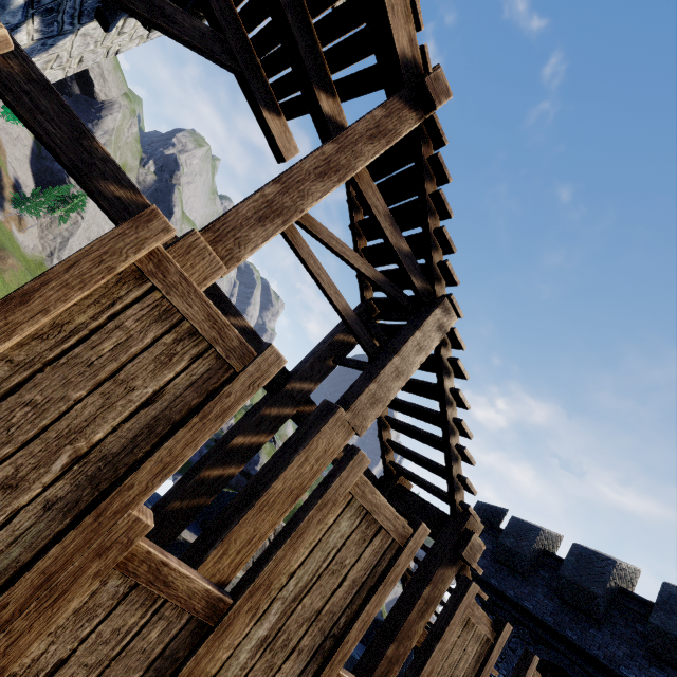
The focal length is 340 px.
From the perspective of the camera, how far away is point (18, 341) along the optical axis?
1484 mm

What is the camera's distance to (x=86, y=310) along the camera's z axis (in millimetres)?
1601

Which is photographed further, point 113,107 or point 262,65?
point 113,107

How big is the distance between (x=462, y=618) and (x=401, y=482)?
2.43m

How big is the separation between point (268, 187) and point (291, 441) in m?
2.25

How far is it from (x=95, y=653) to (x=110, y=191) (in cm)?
352

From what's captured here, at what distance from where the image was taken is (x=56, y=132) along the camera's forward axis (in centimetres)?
299

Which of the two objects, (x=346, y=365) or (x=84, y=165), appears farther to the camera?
(x=346, y=365)

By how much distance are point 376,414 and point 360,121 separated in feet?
9.27

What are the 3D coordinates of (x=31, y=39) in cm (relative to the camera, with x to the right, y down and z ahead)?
(-391, -380, 430)

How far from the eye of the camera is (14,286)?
45531mm

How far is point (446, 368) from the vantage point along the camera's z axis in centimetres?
414

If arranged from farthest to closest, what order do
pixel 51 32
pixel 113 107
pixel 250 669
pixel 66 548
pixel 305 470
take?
pixel 113 107
pixel 51 32
pixel 305 470
pixel 250 669
pixel 66 548

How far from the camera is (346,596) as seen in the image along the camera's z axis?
2568 mm

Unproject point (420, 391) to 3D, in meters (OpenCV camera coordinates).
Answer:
(1.15, 0.75, 4.77)

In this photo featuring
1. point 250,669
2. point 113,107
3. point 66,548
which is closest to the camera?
point 66,548

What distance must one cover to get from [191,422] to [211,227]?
147 cm

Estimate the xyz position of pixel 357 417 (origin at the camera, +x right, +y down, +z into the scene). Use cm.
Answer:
(18, 78, 336)

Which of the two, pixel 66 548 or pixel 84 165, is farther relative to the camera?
pixel 84 165

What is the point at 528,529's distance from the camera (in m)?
13.2

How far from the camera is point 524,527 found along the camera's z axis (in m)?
13.4

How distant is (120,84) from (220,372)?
101089mm

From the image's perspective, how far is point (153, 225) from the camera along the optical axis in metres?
1.68
